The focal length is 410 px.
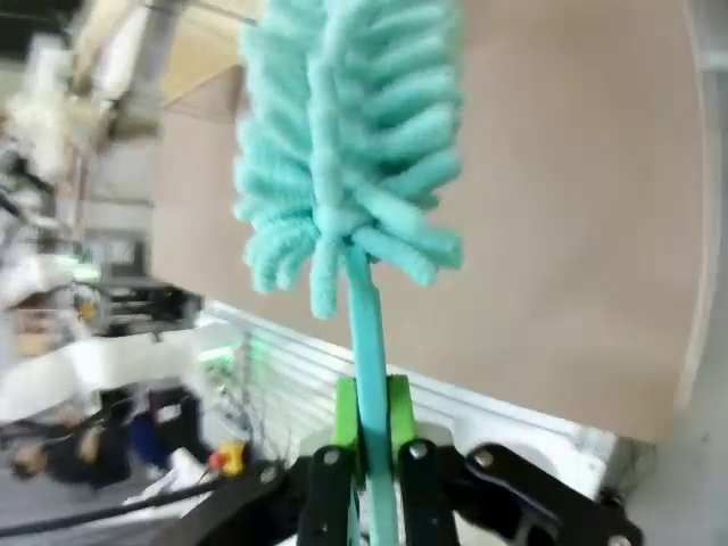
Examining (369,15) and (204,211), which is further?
(204,211)

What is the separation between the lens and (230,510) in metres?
0.082

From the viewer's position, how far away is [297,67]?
11.4 cm

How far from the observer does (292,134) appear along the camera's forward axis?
4.60 inches

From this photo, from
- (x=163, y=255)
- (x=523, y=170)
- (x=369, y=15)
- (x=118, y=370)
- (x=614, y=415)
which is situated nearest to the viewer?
(x=369, y=15)

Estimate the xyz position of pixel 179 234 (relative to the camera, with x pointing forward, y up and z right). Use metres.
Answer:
(1.003, 0.130, -0.449)

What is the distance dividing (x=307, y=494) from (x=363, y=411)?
3.6cm

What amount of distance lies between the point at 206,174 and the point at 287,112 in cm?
85.8

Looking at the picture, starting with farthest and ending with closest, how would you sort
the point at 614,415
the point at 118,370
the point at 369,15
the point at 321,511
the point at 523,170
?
1. the point at 118,370
2. the point at 523,170
3. the point at 614,415
4. the point at 369,15
5. the point at 321,511

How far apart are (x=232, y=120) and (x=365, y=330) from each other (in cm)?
81.5

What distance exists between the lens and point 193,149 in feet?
3.071

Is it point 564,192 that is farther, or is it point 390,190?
point 564,192

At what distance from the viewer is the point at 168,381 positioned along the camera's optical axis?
912 millimetres

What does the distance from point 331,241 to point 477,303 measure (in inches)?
13.73

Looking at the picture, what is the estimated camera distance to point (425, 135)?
11.1 centimetres

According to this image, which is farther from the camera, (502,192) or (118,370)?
(118,370)

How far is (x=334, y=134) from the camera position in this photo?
0.109 meters

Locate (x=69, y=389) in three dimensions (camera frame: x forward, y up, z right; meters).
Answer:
(0.751, -0.232, -0.629)

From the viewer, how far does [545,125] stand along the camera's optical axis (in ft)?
1.193

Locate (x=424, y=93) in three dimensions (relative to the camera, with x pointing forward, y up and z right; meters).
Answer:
(0.110, 0.055, 0.021)

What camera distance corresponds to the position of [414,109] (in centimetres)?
11.4

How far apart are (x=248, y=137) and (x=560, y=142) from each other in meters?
0.341

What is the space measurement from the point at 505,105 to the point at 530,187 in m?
0.100
